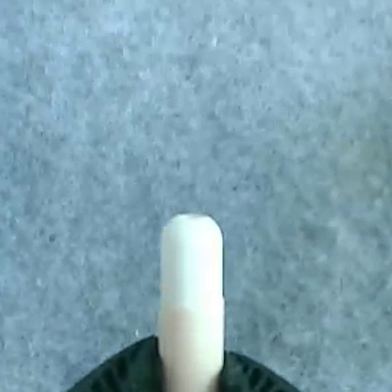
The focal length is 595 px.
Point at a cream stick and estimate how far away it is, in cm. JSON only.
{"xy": [190, 314], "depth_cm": 11.6}
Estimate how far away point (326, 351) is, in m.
0.214
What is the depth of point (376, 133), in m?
0.256
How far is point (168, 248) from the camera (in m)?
0.116
